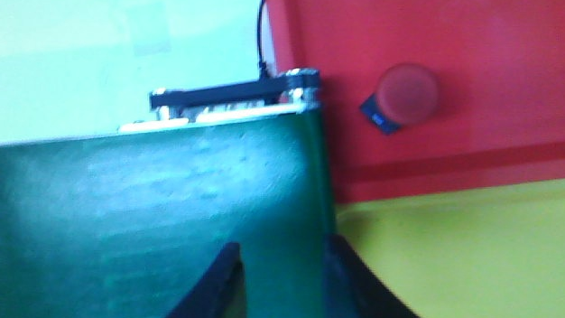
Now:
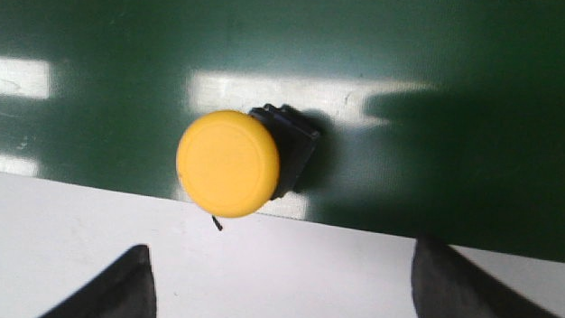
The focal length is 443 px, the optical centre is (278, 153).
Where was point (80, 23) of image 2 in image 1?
out of view
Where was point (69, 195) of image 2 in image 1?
out of view
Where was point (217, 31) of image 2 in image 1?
out of view
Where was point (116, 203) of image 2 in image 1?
out of view
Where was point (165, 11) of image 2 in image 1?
out of view
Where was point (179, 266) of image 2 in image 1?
out of view
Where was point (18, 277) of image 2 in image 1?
out of view
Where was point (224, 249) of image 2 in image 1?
out of view
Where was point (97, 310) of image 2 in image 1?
on the gripper
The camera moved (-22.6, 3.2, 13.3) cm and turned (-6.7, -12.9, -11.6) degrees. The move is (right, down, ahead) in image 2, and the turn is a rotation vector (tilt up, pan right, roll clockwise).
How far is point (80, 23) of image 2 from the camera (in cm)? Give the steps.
Match in image 1: out of view, so can't triangulate
Depth ≈ 25.4 cm
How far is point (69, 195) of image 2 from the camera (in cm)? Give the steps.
Match in image 1: out of view, so can't triangulate
Depth ≈ 35.5 cm
